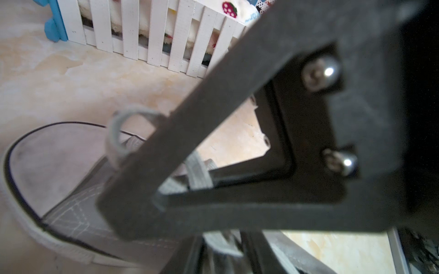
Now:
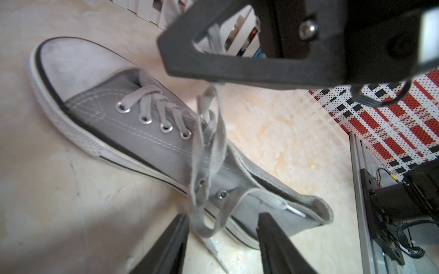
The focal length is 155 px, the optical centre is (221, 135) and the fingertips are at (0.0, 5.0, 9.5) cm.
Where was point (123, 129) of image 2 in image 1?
[112, 238]
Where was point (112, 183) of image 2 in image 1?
out of view
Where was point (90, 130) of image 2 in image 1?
[75, 243]
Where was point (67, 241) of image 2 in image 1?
out of view
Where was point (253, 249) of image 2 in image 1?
out of view
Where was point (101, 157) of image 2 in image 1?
[93, 263]
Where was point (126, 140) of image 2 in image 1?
[117, 247]
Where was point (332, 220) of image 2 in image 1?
out of view
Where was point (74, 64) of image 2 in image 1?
[48, 168]
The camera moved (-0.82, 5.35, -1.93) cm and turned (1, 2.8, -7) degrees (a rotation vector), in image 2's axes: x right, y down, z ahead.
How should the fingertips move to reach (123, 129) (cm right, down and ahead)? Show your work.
In image 1: (112, 238)
Lens distortion: small
Corrected for the turn = (112, 238) rotated by (-1, -2.8, 7) degrees = (86, 231)
Shift in y = 231 - 129 = 102 px
Pixels from centre = 231 - 135 = 96 px
Depth = (focal length * move down - pixels from centre * move ahead) / shift = (155 * 5.35 - 96 * (-1.93)) / 102 = (829.25 - (-185.28)) / 102 = 1014.53 / 102 = 9.9 cm
Right of the camera = (x - centre x) * depth / focal length = (123 - 221) * 9.9 / 155 = -6.3 cm
Down from the camera = (y - centre y) * depth / focal length = (129 - 135) * 9.9 / 155 = -0.4 cm
Offset = (right, down, depth) - fingertips = (-6.3, -0.4, 9.9) - (0.0, 5.0, 9.5) = (-6.3, -5.4, 0.4) cm
Is that point where the fingertips would close? no
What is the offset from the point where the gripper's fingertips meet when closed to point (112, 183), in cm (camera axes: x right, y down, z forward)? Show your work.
In image 1: out of view, so can't triangulate
Estimated depth ~ 11.9 cm
Right of the camera ~ -8.4 cm
Down from the camera ~ 3.5 cm
Offset = (right, down, depth) - fingertips = (-8.4, 3.5, 11.9) - (0.0, 5.0, 9.5) = (-8.4, -1.5, 2.4) cm
Is that point where the fingertips would close? no
